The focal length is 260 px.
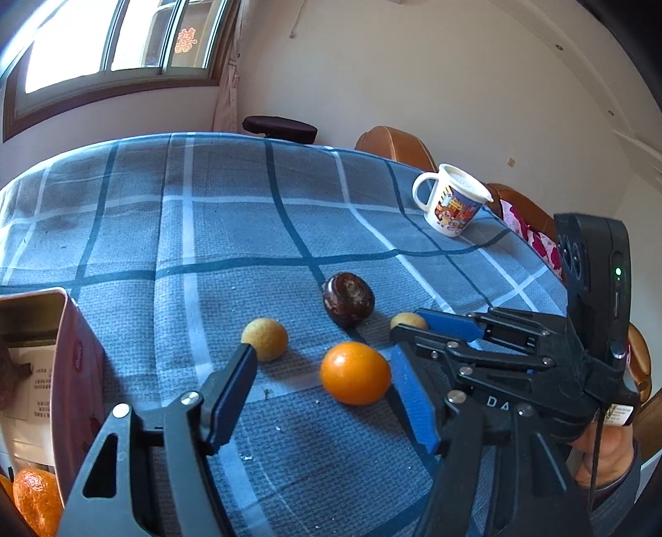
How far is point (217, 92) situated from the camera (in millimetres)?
1554

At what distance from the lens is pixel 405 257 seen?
0.893 feet

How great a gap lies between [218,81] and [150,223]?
219.5 cm

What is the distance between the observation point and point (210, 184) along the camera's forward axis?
0.822 ft

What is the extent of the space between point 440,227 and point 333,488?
391mm

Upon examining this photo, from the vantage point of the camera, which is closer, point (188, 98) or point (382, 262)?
point (382, 262)

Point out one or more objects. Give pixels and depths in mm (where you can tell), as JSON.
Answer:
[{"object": "red box", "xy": [70, 371]}, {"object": "blue checked tablecloth", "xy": [215, 231], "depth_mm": 210}, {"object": "dark brown round fruit", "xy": [348, 301], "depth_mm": 173}]

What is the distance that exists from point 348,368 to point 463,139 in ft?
8.829

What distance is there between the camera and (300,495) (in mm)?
91

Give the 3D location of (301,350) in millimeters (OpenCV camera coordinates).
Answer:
(-14, 43, 158)

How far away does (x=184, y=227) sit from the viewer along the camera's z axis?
0.662 ft

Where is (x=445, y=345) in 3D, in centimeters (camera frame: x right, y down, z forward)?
(7.3, 3.7, 13.5)

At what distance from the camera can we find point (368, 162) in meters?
0.366

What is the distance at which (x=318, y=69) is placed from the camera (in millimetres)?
1654

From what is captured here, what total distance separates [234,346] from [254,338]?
0.069 ft

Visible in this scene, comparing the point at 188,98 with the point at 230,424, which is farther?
the point at 188,98

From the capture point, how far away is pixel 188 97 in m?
1.249

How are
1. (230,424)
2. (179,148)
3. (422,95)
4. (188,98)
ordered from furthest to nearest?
(422,95)
(188,98)
(179,148)
(230,424)
